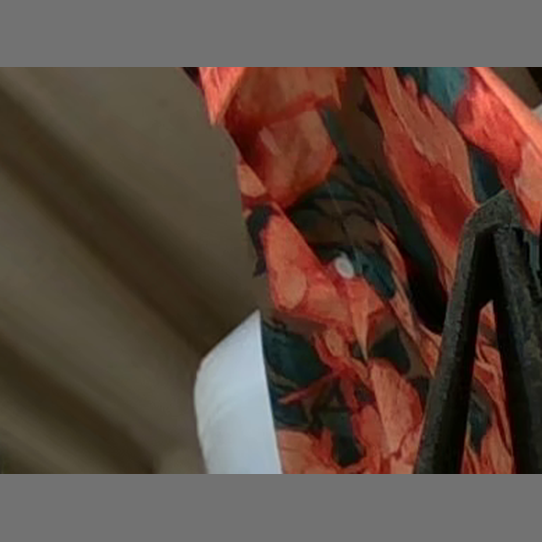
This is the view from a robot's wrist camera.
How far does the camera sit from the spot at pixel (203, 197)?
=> around 1.54 m
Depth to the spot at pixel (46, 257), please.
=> around 1.54 m
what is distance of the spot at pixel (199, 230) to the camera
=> around 1.58 m
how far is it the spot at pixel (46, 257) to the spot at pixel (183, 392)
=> around 0.40 m
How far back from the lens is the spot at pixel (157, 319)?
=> around 1.66 m
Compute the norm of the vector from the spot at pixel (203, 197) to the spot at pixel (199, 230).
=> around 0.07 m
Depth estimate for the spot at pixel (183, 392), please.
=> around 1.78 m
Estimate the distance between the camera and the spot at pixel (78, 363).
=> around 1.68 m
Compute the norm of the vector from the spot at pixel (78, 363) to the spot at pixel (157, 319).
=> around 0.16 m
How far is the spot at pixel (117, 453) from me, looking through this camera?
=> around 1.87 m
